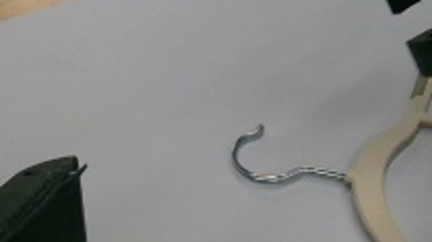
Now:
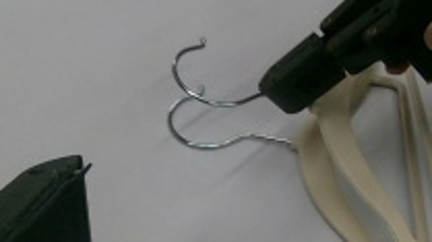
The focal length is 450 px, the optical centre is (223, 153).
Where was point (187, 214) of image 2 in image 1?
[251, 240]
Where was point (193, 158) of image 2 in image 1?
[252, 190]
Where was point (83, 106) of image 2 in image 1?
[157, 143]
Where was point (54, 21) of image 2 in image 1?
[129, 67]
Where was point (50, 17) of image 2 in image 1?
[125, 64]
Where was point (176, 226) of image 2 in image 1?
out of view
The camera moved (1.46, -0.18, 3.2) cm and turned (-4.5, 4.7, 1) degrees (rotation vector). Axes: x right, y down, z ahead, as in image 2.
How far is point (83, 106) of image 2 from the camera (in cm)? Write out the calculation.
Match in image 1: (157, 143)
Lens distortion: small
Corrected for the turn = (157, 143) rotated by (4.5, -4.7, -1) degrees = (118, 109)
Shift in x = 118 - 83 = 35 px
Pixels from centre = 118 - 223 = -105 px
Depth = (focal length × move right - pixels from centre × move ahead) / shift = (450 × 1.46 - (-105) × 3.2) / 35 = (657 - (-336)) / 35 = 993 / 35 = 28.4 cm
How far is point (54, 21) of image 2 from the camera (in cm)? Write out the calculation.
Match in image 1: (129, 67)
Lens distortion: small
Corrected for the turn = (129, 67) rotated by (4.5, -4.7, -1) degrees = (86, 30)
Shift in x = 86 - 54 = 32 px
Pixels from centre = 86 - 223 = -137 px
Depth = (focal length × move right - pixels from centre × move ahead) / shift = (450 × 1.46 - (-137) × 3.2) / 32 = (657 - (-438.4)) / 32 = 1095.4 / 32 = 34.2 cm
